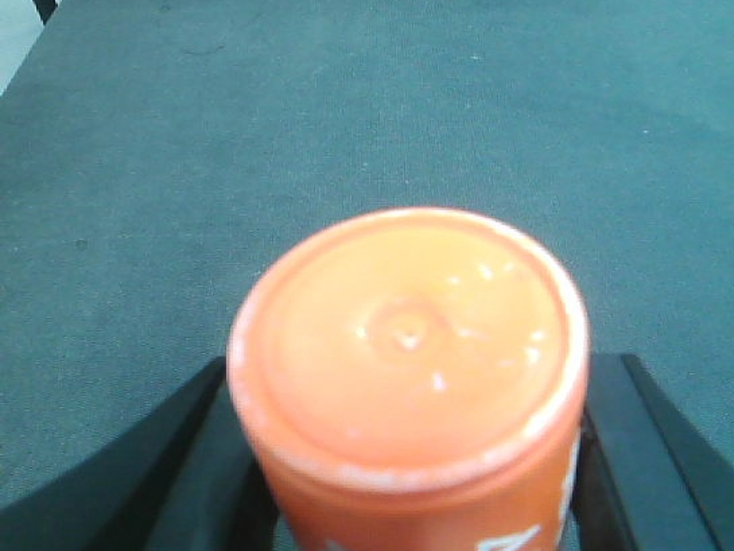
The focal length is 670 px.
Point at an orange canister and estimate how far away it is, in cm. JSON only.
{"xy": [408, 352], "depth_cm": 8.6}
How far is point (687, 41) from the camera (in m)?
0.65
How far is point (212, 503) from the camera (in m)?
0.08
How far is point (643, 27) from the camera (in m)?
0.67
